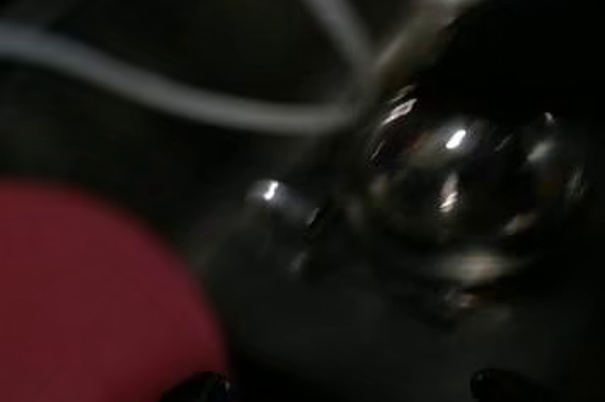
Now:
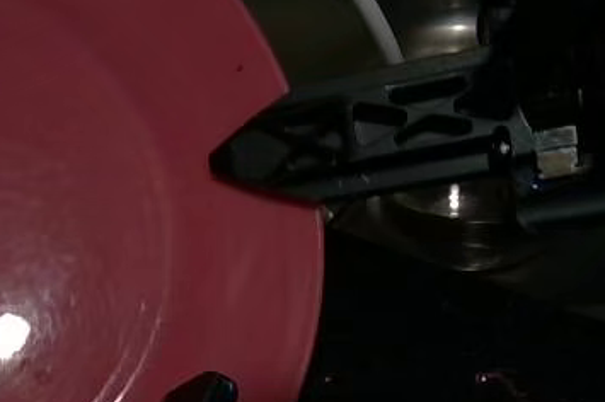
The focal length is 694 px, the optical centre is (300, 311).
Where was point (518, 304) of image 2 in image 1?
out of view
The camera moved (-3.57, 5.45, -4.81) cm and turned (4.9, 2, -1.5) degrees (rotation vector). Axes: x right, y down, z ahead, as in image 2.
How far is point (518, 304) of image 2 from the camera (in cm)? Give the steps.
Match in image 1: out of view, so can't triangulate
Estimated depth ≈ 19.4 cm
